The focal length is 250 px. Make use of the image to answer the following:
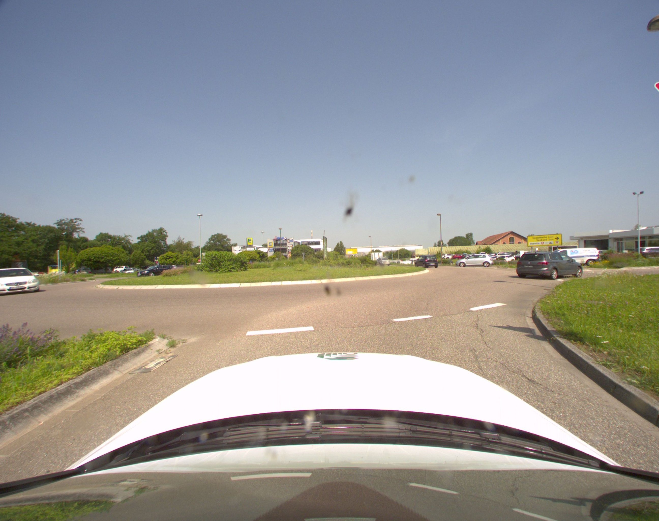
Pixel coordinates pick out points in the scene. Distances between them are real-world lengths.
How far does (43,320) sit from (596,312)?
13859 mm

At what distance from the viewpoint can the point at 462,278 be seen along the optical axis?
1416cm

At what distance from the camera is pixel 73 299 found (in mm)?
10554

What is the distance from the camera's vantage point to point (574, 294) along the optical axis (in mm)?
7520

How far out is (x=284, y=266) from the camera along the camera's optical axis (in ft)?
63.3

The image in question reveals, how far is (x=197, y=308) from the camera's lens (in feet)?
24.6

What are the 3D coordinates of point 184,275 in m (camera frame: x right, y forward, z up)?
(-11.03, 18.14, -1.18)

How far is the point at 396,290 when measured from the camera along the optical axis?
9.82 m

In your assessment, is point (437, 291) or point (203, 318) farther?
point (437, 291)

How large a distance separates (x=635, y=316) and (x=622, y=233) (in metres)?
70.1

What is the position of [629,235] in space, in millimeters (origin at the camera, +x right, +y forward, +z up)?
(58330, 48719, 4656)

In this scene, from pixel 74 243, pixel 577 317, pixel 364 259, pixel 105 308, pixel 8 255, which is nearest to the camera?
pixel 577 317

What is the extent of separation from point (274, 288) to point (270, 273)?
18.3ft

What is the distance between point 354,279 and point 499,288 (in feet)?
22.1

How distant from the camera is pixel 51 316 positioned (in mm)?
7222

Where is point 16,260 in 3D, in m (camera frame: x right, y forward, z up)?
(-76.94, 59.79, -0.46)

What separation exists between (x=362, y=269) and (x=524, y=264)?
10.2m

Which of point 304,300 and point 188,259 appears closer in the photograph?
point 304,300

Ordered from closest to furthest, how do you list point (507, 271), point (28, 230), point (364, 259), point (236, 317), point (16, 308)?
point (236, 317) < point (16, 308) < point (507, 271) < point (364, 259) < point (28, 230)

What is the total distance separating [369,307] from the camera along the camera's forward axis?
712 cm

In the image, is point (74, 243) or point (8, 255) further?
point (74, 243)

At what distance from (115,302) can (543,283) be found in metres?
18.2

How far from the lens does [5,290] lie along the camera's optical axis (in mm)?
14084
